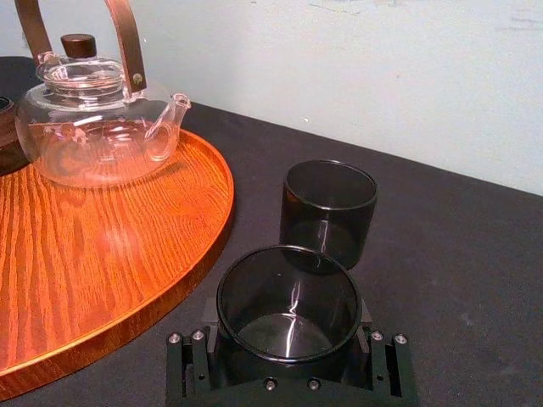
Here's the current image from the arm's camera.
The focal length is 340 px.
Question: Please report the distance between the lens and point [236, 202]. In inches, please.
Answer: It's about 12.3 inches away.

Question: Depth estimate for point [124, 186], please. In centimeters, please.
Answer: About 32.0 centimeters.

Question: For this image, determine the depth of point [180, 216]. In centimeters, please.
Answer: I'd say 28.5 centimeters.

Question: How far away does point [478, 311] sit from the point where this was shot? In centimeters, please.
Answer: It's roughly 21.9 centimeters from the lens.

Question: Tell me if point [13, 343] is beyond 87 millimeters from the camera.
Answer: yes

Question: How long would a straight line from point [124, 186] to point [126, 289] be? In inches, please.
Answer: I'd say 5.3 inches.

